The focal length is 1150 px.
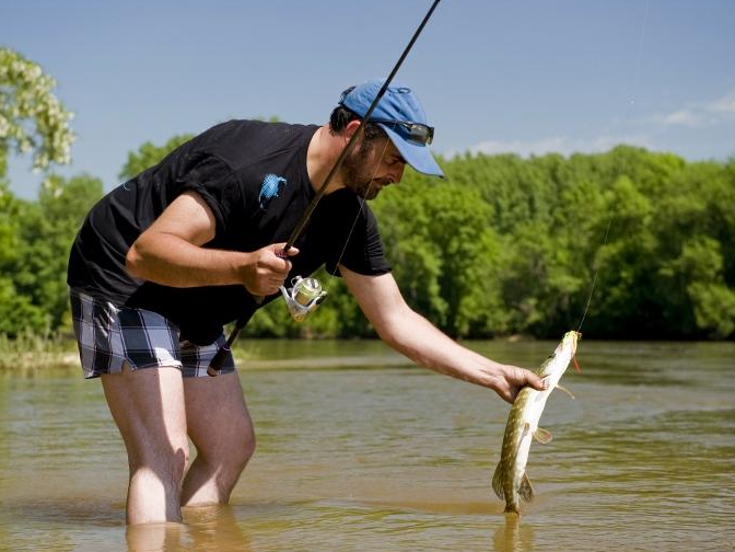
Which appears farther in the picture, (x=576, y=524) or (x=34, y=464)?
(x=34, y=464)

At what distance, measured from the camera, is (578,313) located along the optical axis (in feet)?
247

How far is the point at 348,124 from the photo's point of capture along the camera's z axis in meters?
4.29

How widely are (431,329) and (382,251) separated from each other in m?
0.41

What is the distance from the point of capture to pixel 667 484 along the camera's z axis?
6.28 metres

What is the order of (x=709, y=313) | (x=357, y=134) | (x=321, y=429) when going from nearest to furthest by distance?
(x=357, y=134) → (x=321, y=429) → (x=709, y=313)

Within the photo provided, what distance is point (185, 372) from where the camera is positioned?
4.97m

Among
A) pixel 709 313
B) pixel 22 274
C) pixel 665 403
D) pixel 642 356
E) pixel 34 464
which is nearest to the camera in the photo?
pixel 34 464

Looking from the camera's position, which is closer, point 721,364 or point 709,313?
point 721,364

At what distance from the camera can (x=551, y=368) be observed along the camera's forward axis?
15.2 ft

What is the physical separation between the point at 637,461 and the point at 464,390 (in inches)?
366

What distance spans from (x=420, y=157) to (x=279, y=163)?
0.52 m

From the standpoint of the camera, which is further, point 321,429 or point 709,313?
point 709,313

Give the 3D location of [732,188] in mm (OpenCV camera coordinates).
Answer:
(20019, -4772, 63326)

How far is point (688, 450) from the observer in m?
8.20

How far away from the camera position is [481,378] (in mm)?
4793

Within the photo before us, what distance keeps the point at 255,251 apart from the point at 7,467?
4.27 meters

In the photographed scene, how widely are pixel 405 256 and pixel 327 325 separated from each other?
22.9 feet

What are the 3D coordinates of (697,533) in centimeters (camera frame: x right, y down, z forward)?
(134, 105, 468)

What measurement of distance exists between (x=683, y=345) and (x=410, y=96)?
46.7m

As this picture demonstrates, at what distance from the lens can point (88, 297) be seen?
4.45 m

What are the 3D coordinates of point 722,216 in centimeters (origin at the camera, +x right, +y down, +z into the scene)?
(1969, -331, 6401)

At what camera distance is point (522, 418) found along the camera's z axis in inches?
183
